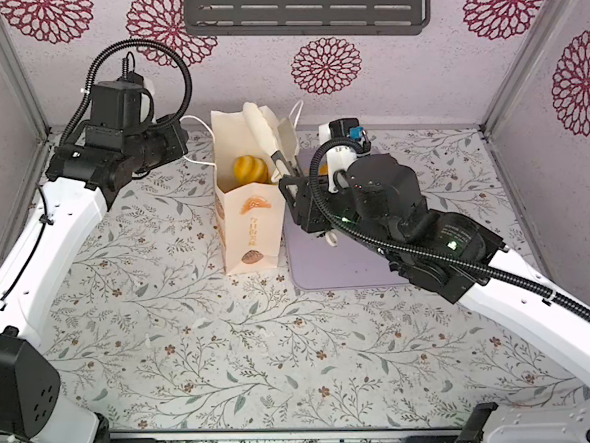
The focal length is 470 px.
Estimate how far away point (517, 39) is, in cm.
108.6
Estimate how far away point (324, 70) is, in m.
1.16
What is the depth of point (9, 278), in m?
0.46
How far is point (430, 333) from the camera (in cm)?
89.5
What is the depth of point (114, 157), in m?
0.56
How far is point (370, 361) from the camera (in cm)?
86.3
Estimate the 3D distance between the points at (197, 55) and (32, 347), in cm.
82.5
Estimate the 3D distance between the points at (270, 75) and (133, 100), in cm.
61.6
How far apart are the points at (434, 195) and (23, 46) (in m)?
1.01
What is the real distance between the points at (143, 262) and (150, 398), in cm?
27.4
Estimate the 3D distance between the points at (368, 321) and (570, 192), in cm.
51.7
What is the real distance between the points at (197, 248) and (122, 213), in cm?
19.8
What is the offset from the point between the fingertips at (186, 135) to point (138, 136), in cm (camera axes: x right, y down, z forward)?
-4.8, 1.4, -14.4
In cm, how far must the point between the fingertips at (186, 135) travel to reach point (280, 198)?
19.3
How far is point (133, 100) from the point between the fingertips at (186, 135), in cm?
20.4
